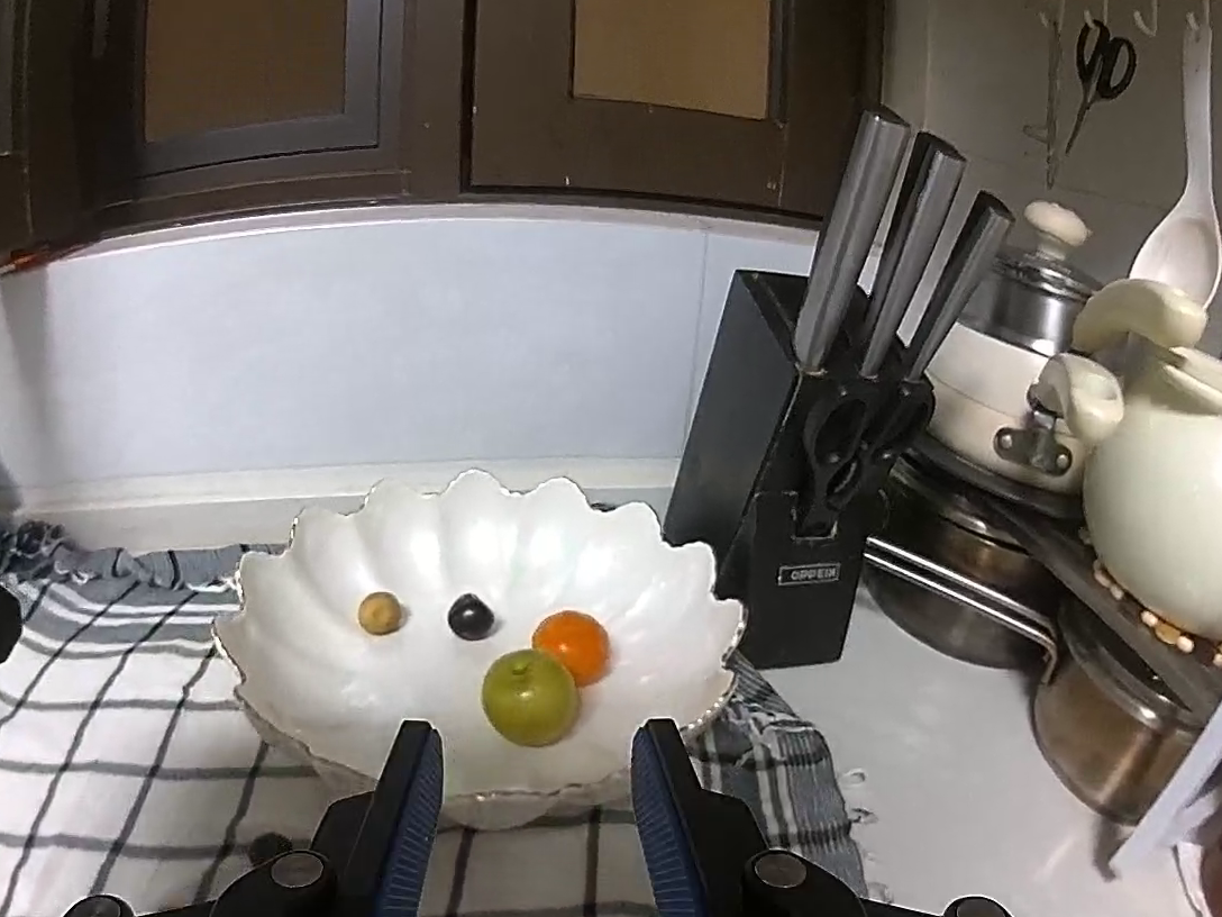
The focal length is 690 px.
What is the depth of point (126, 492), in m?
0.505
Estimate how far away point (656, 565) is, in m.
0.436
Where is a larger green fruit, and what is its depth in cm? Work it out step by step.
Location: (529, 693)
Edges: (482, 697), (578, 697)
Apparent span = 578 − 482 = 96 px
Real span ≈ 4.9 cm
Distance from the camera = focal length × real span / apparent span = 690 × 4.9 / 96 = 35.2 cm
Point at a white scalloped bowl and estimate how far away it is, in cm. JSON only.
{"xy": [324, 689], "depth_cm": 37.9}
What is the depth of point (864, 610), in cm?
48.5
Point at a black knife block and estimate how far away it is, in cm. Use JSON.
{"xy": [748, 471], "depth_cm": 37.5}
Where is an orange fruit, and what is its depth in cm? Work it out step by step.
Location: (573, 638)
Edges: (547, 618), (607, 669)
Apparent span = √((607 − 547)² + (669 − 618)²) = 79 px
Real span ≈ 4.4 cm
Distance from the camera = focal length × real span / apparent span = 690 × 4.4 / 79 = 38.4 cm
